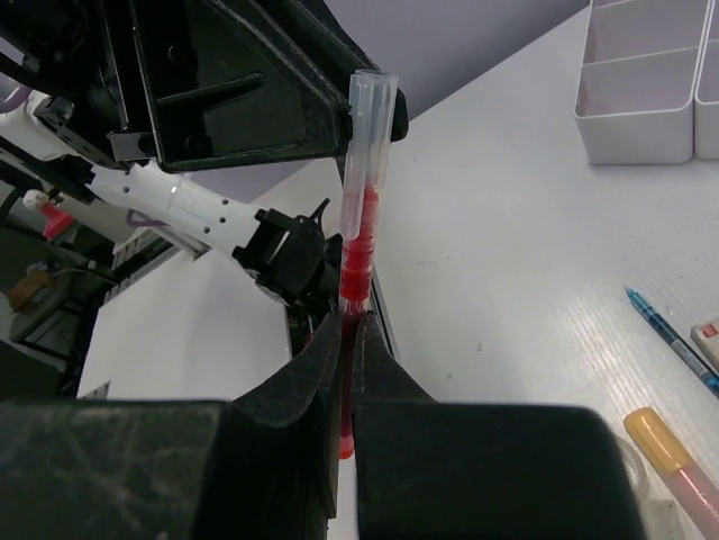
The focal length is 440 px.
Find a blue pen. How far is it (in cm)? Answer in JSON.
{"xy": [643, 306], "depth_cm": 36.3}
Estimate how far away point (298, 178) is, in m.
0.752
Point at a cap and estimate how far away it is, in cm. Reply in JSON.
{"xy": [647, 430], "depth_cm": 31.1}
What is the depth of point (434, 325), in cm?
46.9
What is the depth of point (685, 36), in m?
0.395
